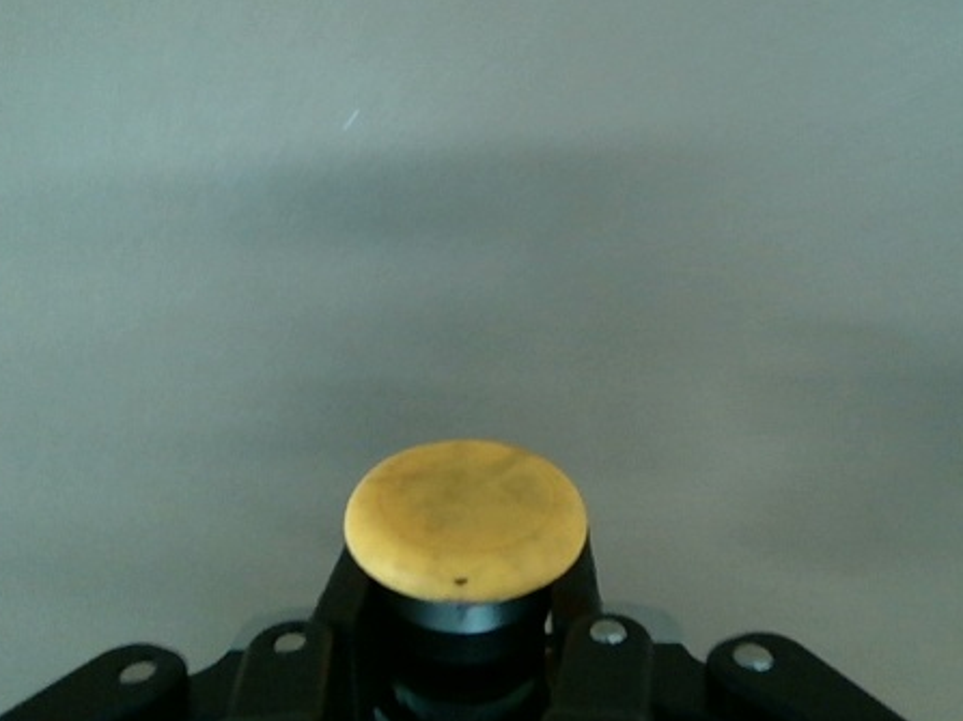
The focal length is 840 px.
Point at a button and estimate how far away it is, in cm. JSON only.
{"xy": [466, 517], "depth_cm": 13.9}
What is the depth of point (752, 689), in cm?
10.3
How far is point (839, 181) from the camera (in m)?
0.248
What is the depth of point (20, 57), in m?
0.310
